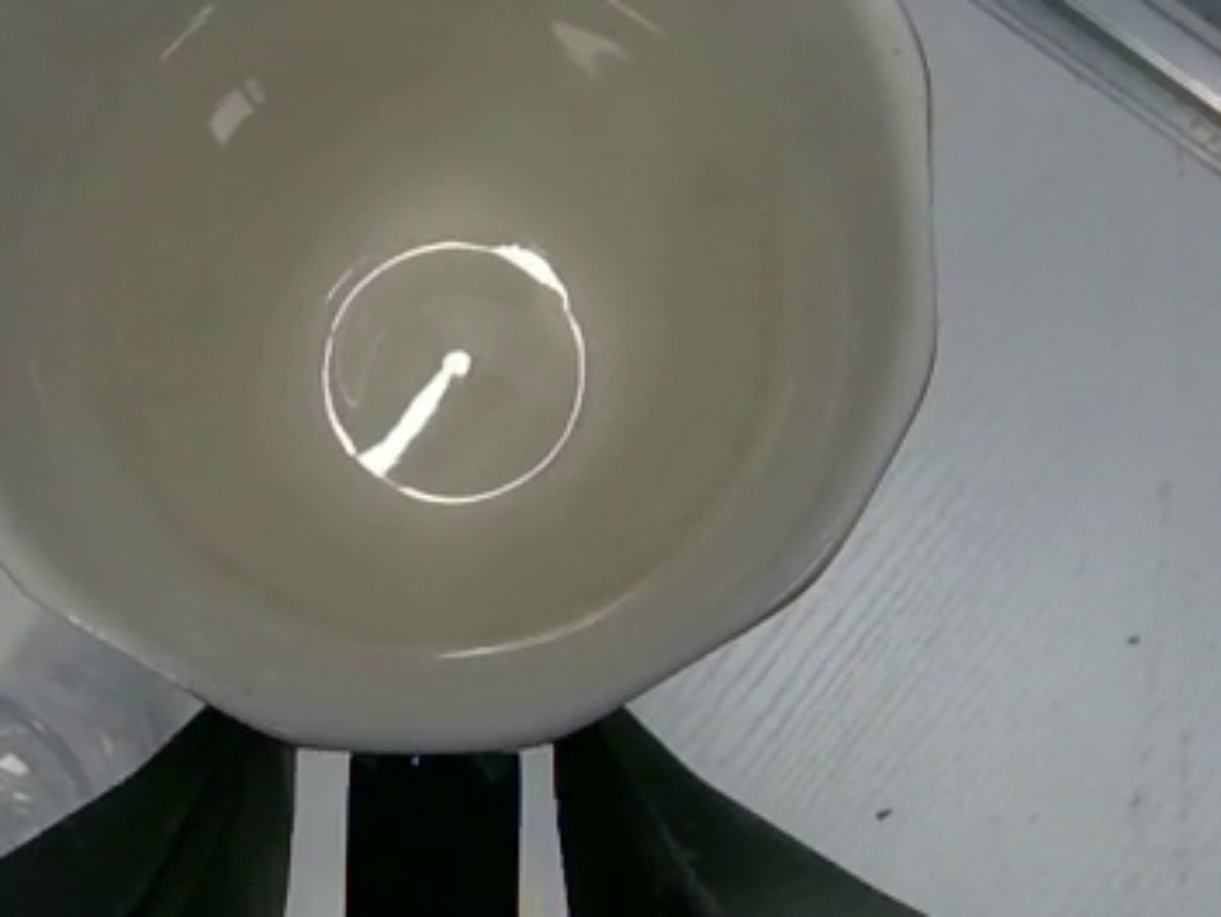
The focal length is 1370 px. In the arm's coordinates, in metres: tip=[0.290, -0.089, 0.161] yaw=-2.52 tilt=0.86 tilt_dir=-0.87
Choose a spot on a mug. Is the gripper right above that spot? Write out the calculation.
Mug: at (420, 115)
Where the gripper would land: (416, 666)
Gap right in the picture ≈ 0.002 m
Gap up in the picture ≈ 0.056 m
Picture right, in the arm's axes = (cos(yaw), sin(yaw)) = (cos(-2.52), sin(-2.52)) = (-0.813, -0.582)
Picture up, in the arm's axes = (-sin(yaw), cos(yaw)) = (0.582, -0.813)
Move = gap right × picture right + gap up × picture up = 0.002 × (-0.813, -0.582) + 0.056 × (0.582, -0.813) = (0.031, -0.047) m
New position = tip + move = (0.290, -0.089) + (0.031, -0.047) = (0.321, -0.136) m
Distance to move = √(0.031² + (-0.047)²) = 0.056 m
Lined up (within 0.02 m)? 0.056 ≥ 0.02, so no
